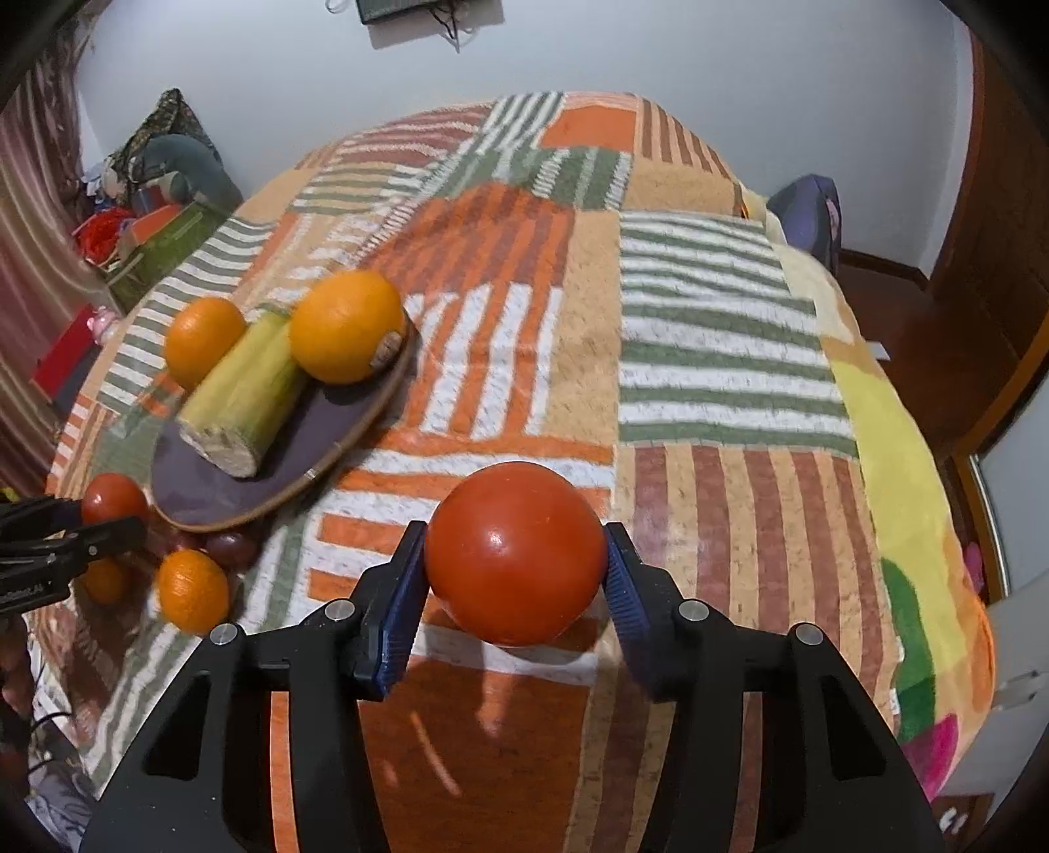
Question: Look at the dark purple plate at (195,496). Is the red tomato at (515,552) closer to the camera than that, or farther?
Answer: Closer

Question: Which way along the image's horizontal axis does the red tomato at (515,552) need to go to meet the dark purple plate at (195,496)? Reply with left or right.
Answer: Left

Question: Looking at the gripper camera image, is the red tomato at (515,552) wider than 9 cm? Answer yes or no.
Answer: No

